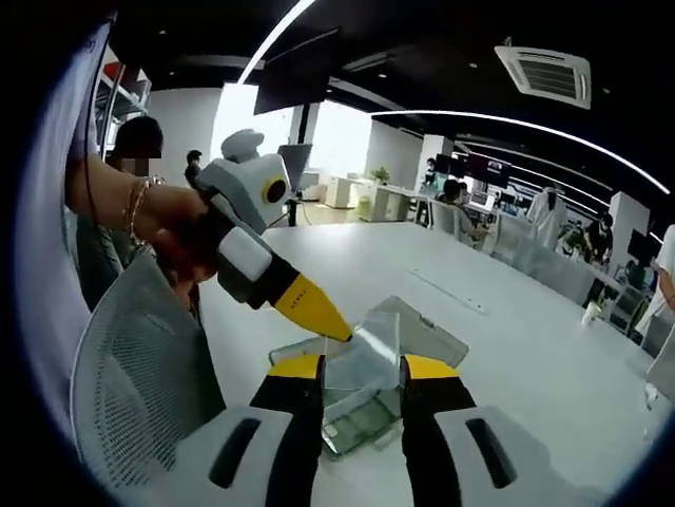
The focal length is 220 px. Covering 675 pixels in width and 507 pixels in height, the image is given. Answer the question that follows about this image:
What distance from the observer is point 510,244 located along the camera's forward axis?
1.614 meters

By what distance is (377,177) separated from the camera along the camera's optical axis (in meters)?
4.592

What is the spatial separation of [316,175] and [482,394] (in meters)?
2.618

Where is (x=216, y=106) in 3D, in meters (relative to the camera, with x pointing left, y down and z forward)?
(2.694, -2.971, 2.969)

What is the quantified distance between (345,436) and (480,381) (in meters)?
0.247

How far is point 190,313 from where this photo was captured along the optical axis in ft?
0.993

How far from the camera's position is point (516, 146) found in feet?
12.385

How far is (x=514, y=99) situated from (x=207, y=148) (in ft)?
17.786

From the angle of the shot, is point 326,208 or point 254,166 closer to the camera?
point 254,166

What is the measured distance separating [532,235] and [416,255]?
1.358 m

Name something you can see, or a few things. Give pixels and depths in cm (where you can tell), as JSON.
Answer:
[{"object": "compartment box", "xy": [430, 340], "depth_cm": 30.5}, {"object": "table", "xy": [527, 349], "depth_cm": 37.2}, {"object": "clear plastic divider", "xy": [369, 349]}]

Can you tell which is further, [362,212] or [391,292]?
[362,212]

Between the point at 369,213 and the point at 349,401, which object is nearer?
the point at 349,401

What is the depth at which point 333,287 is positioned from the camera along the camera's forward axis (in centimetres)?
52.6

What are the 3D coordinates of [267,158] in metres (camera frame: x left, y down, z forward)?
(0.076, -0.086, 0.170)

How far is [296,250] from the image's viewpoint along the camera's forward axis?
2.254 ft

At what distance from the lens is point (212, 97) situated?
2834 millimetres

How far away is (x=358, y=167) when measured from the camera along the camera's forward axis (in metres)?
5.330
